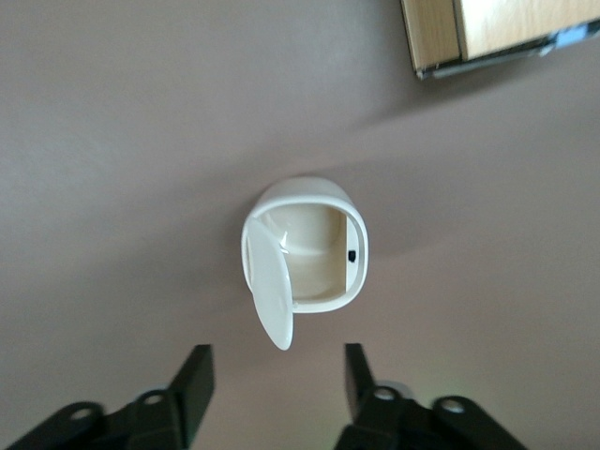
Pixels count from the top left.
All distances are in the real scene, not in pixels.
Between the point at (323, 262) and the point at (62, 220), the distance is 369 millimeters.
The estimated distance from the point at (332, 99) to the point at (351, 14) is 95 millimeters.
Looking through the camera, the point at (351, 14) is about 412 millimeters away.
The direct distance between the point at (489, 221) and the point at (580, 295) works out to 196 millimeters.
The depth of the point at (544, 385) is 591 millimeters.
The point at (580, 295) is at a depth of 534 millimeters.
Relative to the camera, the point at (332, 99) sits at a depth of 443 millimeters.
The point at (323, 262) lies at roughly 448 millimeters from the camera.
